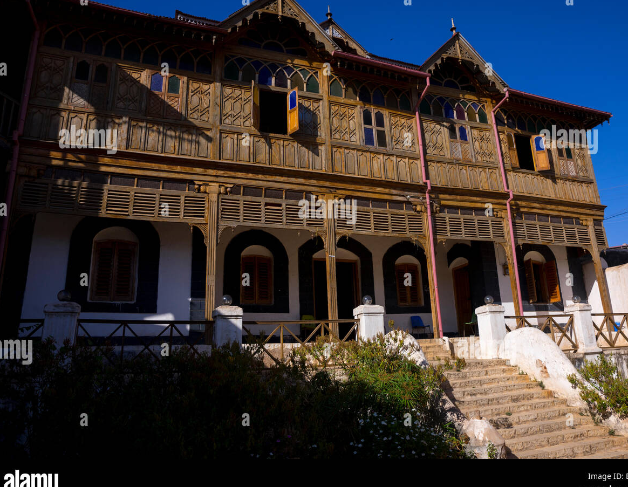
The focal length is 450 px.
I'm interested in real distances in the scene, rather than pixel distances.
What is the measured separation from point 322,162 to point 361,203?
164cm

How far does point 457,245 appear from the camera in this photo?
1640cm

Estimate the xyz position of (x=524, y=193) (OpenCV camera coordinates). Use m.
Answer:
(7.26, -1.71, 15.43)

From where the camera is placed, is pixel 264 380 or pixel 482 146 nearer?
pixel 264 380

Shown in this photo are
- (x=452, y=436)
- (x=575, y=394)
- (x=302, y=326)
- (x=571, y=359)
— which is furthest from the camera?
(x=302, y=326)

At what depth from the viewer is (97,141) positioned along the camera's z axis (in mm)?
11356

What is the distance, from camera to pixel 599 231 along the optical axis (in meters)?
16.2

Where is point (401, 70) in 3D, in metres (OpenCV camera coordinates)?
(2.73, -5.43, 14.08)

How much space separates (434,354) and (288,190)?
18.9 feet

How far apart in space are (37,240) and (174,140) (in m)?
4.17

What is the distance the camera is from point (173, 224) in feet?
41.8

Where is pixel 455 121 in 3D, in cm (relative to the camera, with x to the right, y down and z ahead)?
(482, -416, 1532)

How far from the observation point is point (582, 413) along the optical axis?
8868 millimetres

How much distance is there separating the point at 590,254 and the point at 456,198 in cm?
605

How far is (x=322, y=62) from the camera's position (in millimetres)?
14055

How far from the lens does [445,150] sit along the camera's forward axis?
48.5 ft

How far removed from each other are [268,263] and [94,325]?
16.2 feet

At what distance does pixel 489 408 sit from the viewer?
8509 millimetres

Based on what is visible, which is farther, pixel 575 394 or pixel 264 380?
pixel 575 394

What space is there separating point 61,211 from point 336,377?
744cm

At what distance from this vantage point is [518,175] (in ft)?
51.0

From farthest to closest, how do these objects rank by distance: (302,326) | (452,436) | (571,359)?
(302,326), (571,359), (452,436)

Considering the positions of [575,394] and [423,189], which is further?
[423,189]
